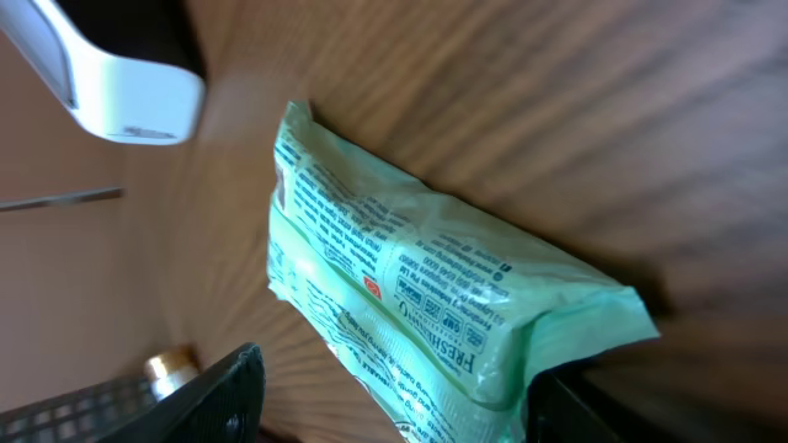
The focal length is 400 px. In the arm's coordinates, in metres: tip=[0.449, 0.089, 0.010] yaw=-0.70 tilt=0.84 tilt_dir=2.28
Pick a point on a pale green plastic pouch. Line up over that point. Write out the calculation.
Pale green plastic pouch: at (450, 307)
Where the gripper would land: (411, 353)
Error right in the image: about 0.011 m
Error up in the image: about 0.017 m
Image right, in the arm's axes = (cos(yaw), sin(yaw)) = (cos(-0.70), sin(-0.70)) = (0.765, -0.644)
Image up, in the arm's axes = (-sin(yaw), cos(yaw)) = (0.644, 0.765)
Move = error right * image right + error up * image up = 0.011 * (0.765, -0.644) + 0.017 * (0.644, 0.765) = (0.019, 0.006) m
Target = tip + move = (0.449, 0.089) + (0.019, 0.006) = (0.468, 0.095) m
Distance to move = sqrt(0.019^2 + 0.006^2) = 0.01992 m
Lined up to begin with (within 0.02 m)? 0.01992 < 0.02, so yes
